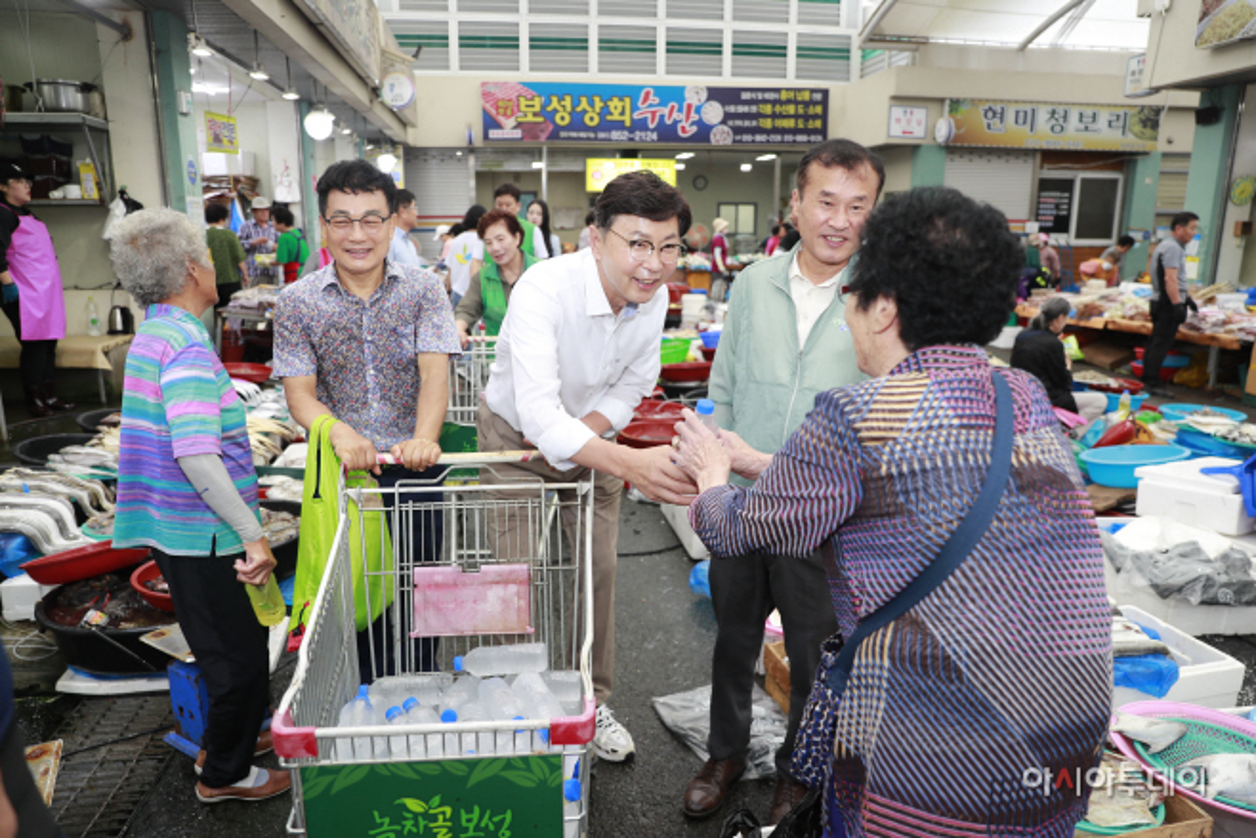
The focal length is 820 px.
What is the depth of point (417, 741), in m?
1.62
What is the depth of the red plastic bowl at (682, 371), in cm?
660.9
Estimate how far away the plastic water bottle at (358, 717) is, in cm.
201.8
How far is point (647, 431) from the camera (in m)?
3.99
